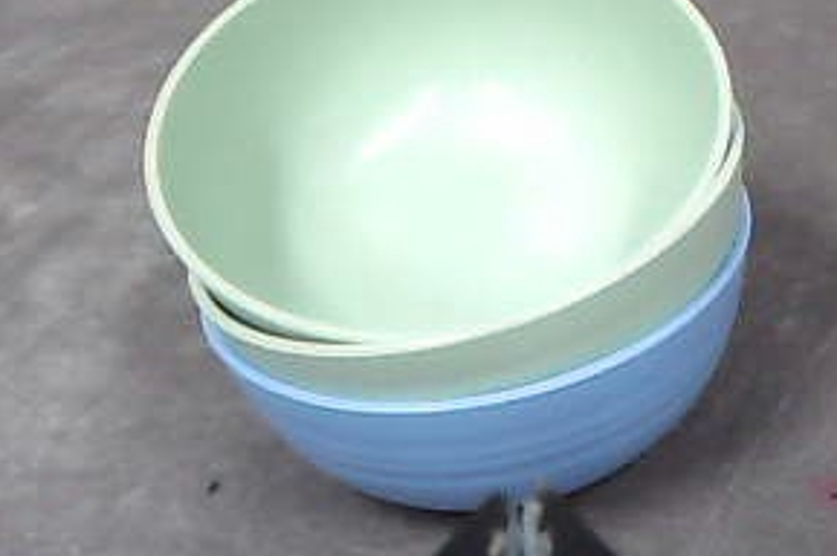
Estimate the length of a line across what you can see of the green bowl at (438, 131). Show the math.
Actual span ~ 13.0 cm
Edge pixels: (148, 197), (725, 69)
Span in the image = sqrt((725 - 148)**2 + (197 - 69)**2) = 591 px
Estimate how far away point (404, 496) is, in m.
0.297
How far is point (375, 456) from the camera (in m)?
0.282
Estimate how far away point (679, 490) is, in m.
0.314
